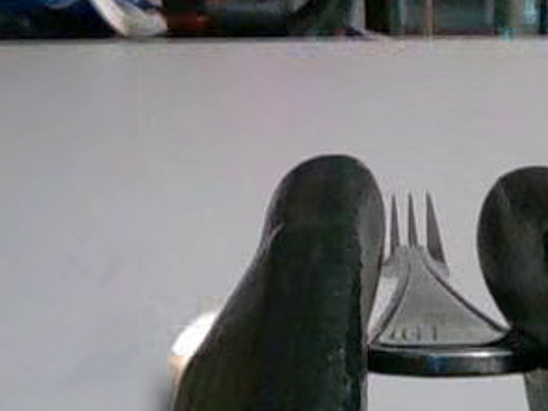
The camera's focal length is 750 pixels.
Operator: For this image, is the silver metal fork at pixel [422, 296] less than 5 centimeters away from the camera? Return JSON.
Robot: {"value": false}
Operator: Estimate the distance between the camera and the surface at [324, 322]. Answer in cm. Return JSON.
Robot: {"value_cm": 6.6}
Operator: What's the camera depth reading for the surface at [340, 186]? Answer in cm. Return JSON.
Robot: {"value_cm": 9.2}
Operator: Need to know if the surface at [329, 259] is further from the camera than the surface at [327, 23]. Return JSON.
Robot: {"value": false}
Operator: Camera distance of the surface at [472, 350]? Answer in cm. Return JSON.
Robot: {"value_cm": 8.5}
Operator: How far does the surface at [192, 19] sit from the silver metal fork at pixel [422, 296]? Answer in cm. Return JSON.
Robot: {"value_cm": 81.4}
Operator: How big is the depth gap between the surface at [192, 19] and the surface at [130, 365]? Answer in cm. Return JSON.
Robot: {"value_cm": 54.6}
